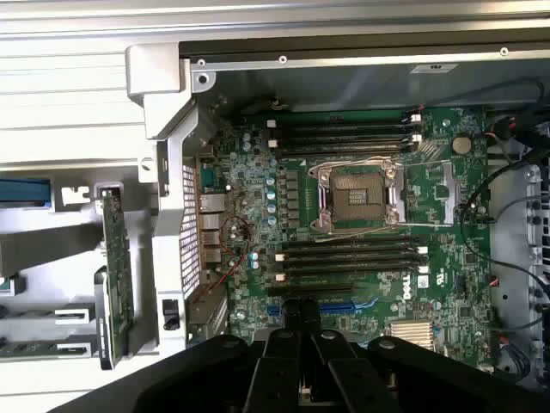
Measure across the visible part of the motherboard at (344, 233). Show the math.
Physical size ≈ 23.4 cm
Edges: (342, 112), (347, 331)
Size in the image = √((347 - 342)² + (331 - 112)²) = 219 px
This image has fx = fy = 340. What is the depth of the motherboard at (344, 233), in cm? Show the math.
Distance = focal length × physical size / size in the image = 340 × 23.4 / 219 = 36.3 cm
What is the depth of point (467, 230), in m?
0.360
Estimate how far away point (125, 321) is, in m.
0.330
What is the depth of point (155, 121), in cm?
21.0
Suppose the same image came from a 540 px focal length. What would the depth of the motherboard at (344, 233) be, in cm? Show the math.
Distance = focal length × physical size / size in the image = 540 × 23.4 / 219 = 57.7 cm
